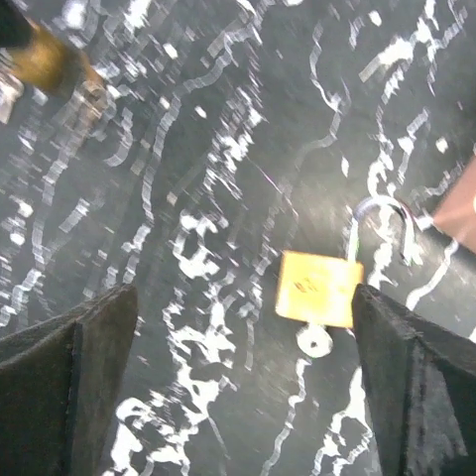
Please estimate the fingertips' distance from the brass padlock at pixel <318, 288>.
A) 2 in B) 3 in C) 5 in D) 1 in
C) 5 in
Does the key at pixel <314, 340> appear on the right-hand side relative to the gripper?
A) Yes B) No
A) Yes
